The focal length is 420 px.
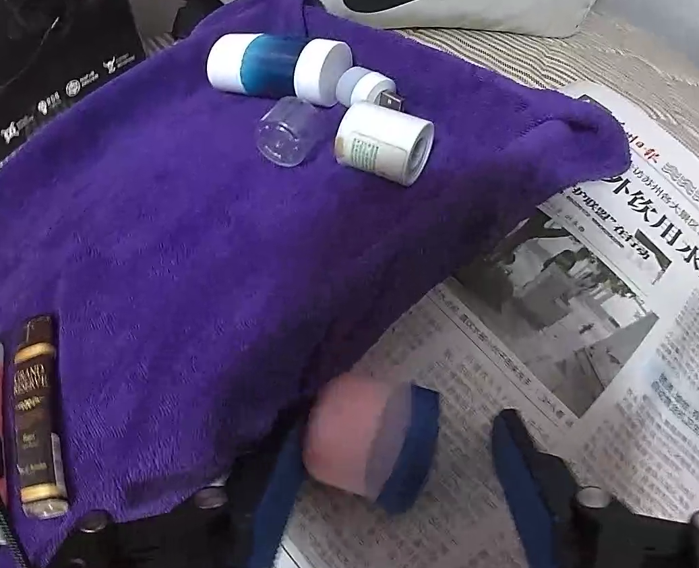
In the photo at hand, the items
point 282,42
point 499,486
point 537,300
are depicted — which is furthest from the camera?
point 282,42

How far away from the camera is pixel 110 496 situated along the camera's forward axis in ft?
0.352

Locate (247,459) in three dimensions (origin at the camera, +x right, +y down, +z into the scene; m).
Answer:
(-0.026, 0.042, 0.093)

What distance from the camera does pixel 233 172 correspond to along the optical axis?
18.0 centimetres

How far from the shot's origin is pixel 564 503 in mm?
68

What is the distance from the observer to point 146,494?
10.8 cm

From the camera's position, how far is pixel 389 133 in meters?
0.149

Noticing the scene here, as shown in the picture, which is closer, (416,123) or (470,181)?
(470,181)

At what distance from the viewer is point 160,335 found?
5.44 inches

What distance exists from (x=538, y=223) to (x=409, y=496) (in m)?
0.121

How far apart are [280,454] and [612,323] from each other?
12.5cm

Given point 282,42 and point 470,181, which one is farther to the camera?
point 282,42

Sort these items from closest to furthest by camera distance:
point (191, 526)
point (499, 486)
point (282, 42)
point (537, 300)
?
1. point (191, 526)
2. point (499, 486)
3. point (537, 300)
4. point (282, 42)

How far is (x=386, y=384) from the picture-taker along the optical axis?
0.377 feet

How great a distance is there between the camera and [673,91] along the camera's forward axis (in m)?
0.234

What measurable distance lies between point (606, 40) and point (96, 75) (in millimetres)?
438

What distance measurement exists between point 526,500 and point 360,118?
0.141m

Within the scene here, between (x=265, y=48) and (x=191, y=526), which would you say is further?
(x=265, y=48)

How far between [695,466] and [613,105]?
203 mm

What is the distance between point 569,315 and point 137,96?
0.818 feet

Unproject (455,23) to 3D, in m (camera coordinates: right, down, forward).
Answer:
(0.072, -0.198, 0.259)

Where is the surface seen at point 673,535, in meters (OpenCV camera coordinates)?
(0.063, 0.050, 0.052)

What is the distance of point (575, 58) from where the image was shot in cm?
24.7
